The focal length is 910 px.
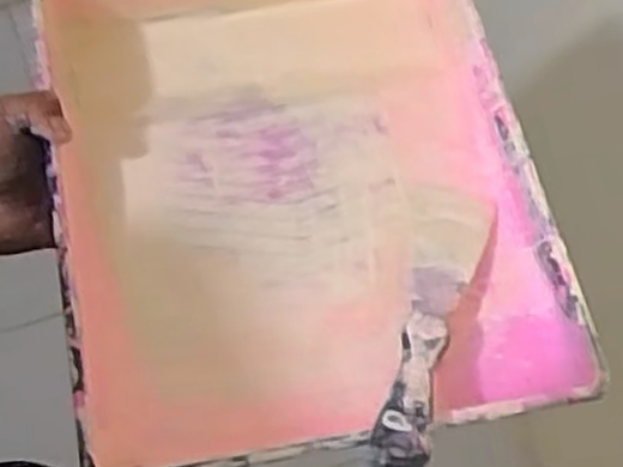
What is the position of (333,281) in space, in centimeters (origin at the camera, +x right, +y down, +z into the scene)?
(1.3, 2.9, 53.8)

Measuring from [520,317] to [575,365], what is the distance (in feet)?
0.13

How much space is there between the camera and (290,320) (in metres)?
0.52

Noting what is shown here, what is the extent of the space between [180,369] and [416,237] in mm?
161

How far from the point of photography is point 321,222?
0.56 m

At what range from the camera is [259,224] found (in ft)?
1.82

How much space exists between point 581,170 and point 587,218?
54mm

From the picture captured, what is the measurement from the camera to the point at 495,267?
0.55m

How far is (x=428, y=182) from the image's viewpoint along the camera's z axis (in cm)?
57.1

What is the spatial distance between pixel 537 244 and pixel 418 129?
11.3 centimetres

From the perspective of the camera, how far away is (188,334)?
1.693 feet

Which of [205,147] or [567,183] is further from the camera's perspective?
[567,183]

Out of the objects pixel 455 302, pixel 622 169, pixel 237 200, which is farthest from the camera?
pixel 622 169

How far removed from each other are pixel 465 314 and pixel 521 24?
672 mm

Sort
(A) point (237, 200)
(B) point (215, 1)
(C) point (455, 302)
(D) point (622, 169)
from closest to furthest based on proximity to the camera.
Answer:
(C) point (455, 302)
(A) point (237, 200)
(B) point (215, 1)
(D) point (622, 169)

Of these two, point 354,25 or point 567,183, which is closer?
point 354,25

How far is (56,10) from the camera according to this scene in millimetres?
626

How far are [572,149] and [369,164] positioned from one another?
51.8cm

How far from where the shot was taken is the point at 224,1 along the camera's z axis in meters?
0.66

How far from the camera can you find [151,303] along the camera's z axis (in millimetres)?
525

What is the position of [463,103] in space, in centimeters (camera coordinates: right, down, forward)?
(10.0, -8.6, 59.7)

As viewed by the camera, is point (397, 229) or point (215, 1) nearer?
point (397, 229)

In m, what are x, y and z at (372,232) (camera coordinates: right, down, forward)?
(0.037, 0.000, 0.552)
